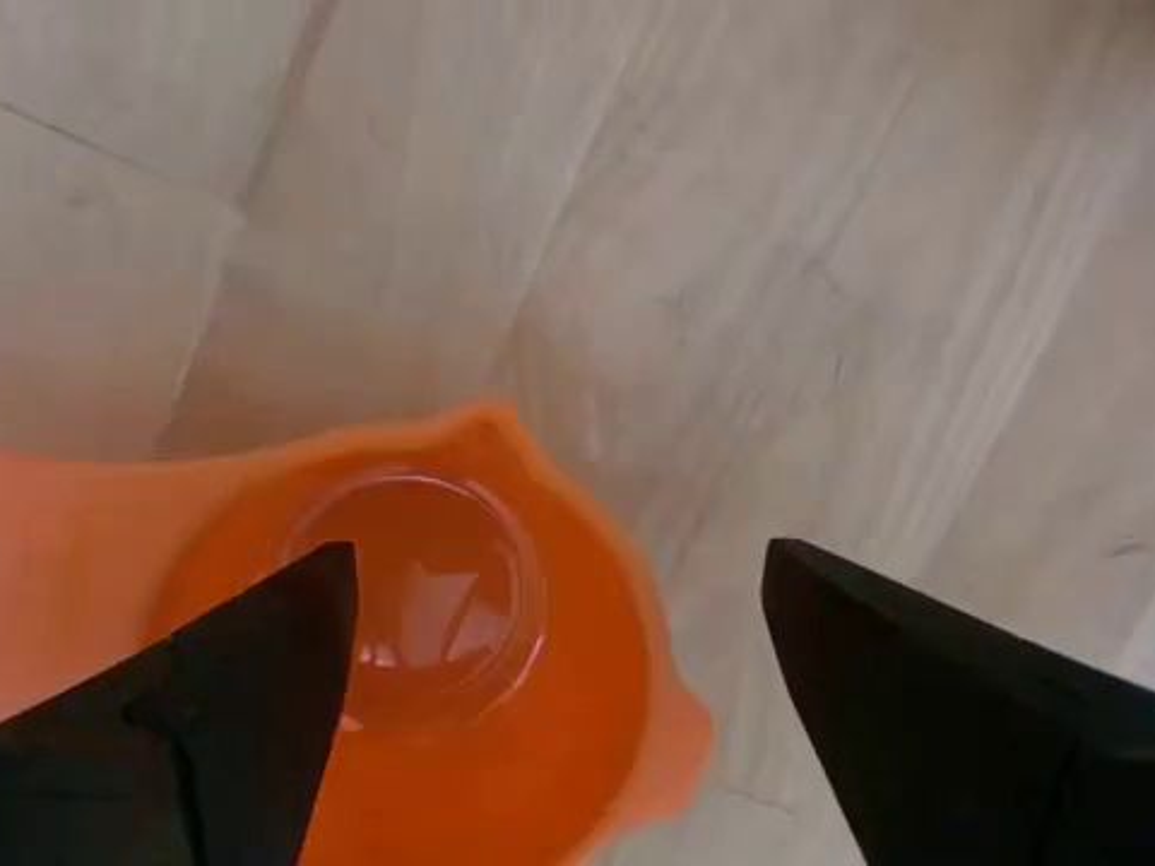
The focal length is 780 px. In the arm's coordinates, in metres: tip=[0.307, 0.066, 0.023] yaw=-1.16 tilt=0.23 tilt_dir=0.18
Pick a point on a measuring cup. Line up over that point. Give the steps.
Measuring cup: at (434, 636)
Going straight down, the gripper lands at: (554, 560)
Error right in the picture ≈ -0.019 m
Error up in the picture ≈ -0.020 m
Picture right, in the arm's axes = (cos(yaw), sin(yaw)) = (cos(-1.16), sin(-1.16)) = (0.399, -0.917)
Picture up, in the arm's axes = (-sin(yaw), cos(yaw)) = (0.917, 0.399)
Move = error right * picture right + error up * picture up = -0.019 * (0.399, -0.917) + (-0.020) * (0.917, 0.399) = (-0.026, 0.009) m
Goal = tip + move = (0.307, 0.066) + (-0.026, 0.009) = (0.281, 0.075) m
Distance to move = sqrt((-0.026)^2 + 0.009^2) = 0.028 m
Lined up already (within 0.02 m)? 0.028 >= 0.02, so no
